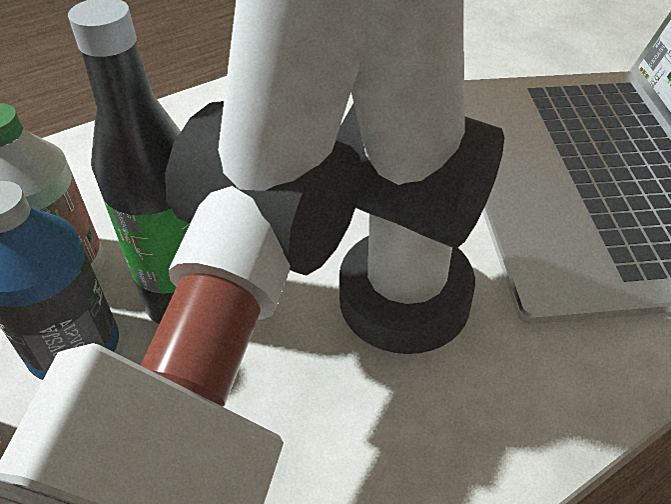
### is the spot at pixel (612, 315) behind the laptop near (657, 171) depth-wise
no

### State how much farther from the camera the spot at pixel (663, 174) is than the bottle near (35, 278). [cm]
about 18.7 centimetres

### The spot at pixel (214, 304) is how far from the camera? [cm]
about 31.7 centimetres

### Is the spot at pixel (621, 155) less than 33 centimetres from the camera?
no

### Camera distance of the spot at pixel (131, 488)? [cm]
about 27.3 centimetres

